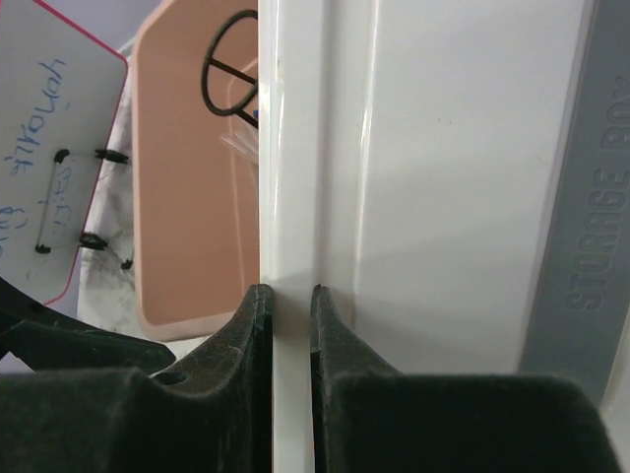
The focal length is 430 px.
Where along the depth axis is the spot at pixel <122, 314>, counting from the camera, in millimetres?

Depth: 664 mm.

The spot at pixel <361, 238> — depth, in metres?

Estimated at 0.136 m.

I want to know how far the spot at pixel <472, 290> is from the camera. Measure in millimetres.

139 mm.

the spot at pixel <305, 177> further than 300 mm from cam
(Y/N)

N

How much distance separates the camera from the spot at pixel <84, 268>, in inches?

It's roughly 30.6 in from the lens.

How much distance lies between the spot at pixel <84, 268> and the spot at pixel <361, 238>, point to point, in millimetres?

It's about 781 mm.

